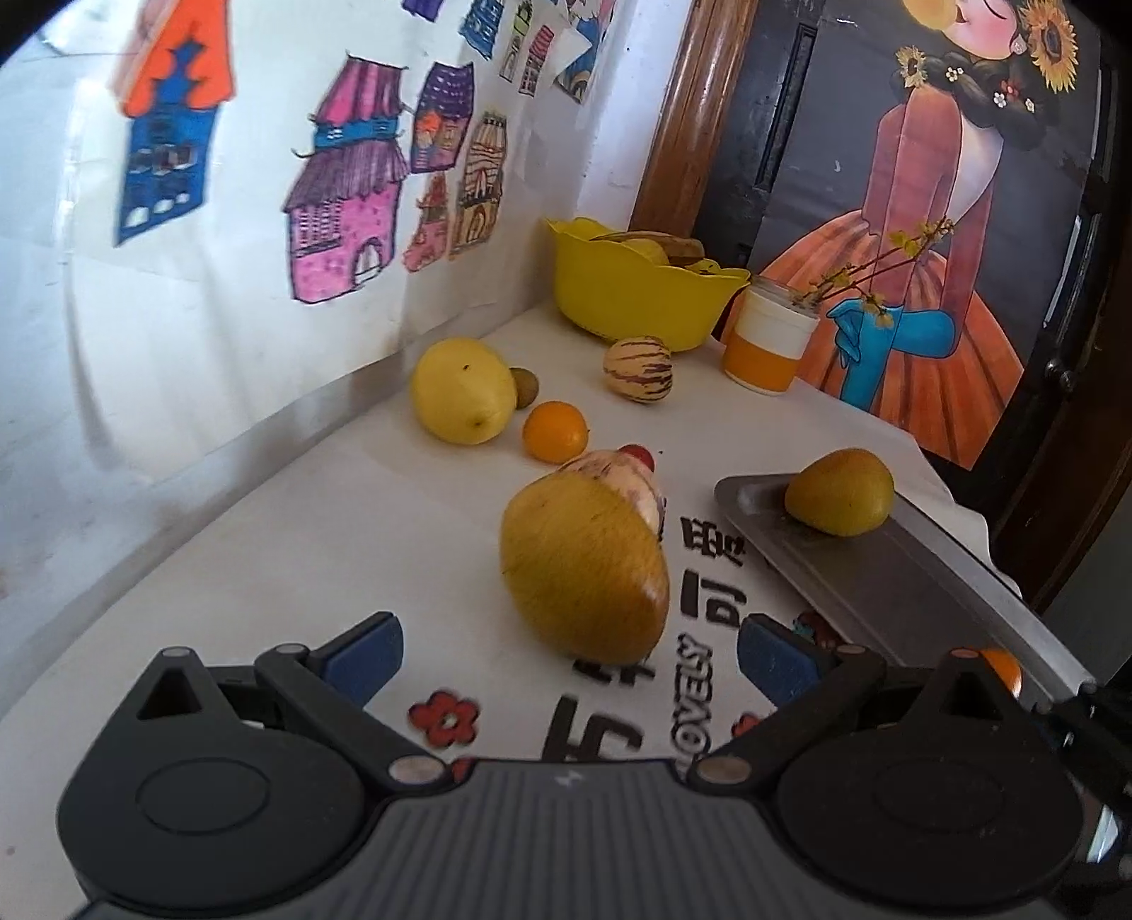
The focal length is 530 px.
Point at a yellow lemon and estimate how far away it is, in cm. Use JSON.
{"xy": [464, 390], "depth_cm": 25.1}
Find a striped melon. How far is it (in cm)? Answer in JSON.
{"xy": [637, 482], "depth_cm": 21.1}
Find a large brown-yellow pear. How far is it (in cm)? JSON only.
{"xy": [584, 567], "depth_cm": 15.8}
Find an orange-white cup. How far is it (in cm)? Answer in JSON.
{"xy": [768, 344], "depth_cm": 47.4}
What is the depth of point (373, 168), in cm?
19.2
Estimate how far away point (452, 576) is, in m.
0.20
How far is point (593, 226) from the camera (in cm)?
54.5
